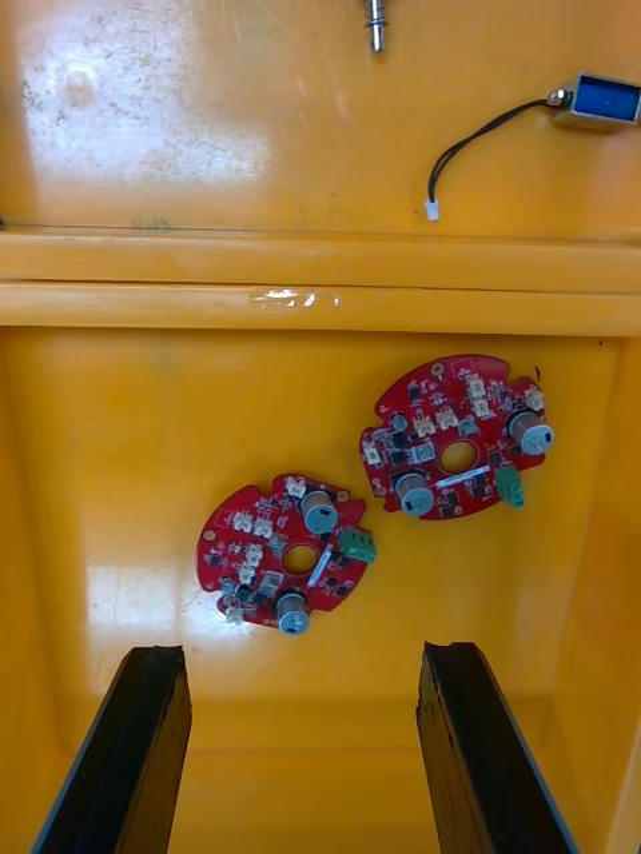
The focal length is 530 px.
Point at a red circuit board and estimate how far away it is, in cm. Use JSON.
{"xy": [480, 402], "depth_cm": 24.5}
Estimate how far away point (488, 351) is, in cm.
25.4
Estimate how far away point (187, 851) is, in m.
0.282
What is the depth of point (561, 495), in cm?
27.9
